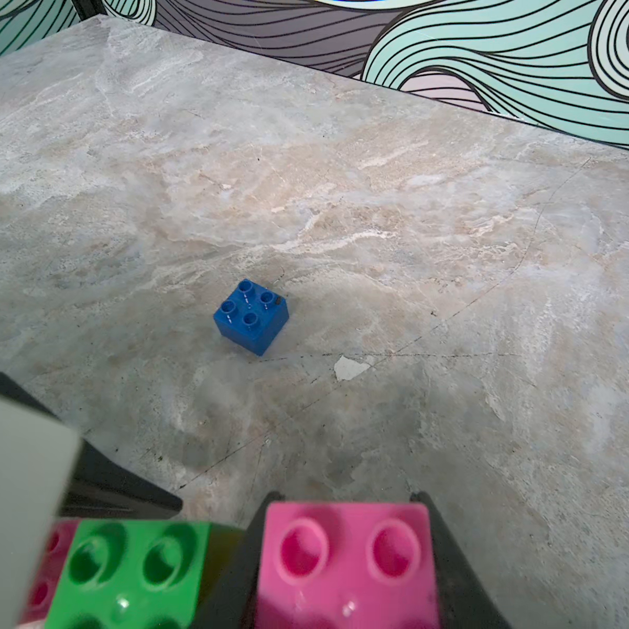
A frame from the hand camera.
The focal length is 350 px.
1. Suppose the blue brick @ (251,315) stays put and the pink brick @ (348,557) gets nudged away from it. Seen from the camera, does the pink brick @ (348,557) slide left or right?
Right.
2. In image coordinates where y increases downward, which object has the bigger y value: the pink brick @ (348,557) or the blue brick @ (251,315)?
The pink brick.
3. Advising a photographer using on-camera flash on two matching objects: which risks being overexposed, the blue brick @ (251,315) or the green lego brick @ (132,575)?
The green lego brick.
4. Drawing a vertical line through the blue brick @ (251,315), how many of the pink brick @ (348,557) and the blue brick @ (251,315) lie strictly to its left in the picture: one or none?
None.
